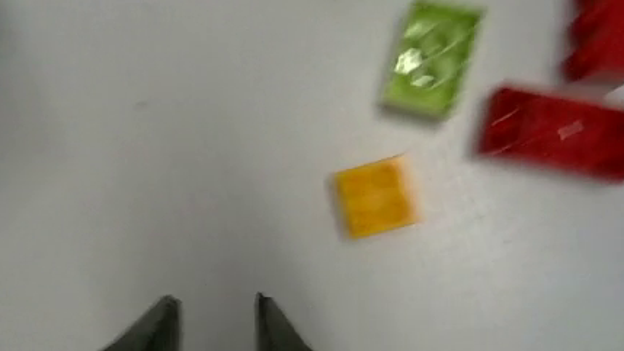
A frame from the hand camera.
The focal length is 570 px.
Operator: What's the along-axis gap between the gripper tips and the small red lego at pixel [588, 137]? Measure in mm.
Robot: 109 millimeters
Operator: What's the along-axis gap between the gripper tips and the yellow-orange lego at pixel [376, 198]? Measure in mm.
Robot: 101 millimeters
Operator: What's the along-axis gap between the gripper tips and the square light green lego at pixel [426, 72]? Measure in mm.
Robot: 140 millimeters
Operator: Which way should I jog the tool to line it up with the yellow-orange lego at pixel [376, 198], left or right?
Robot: right
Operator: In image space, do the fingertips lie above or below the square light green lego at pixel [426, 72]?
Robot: below
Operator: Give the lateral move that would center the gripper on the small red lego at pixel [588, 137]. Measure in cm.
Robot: right: 15.5 centimeters
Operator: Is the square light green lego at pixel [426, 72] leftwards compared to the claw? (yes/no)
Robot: no
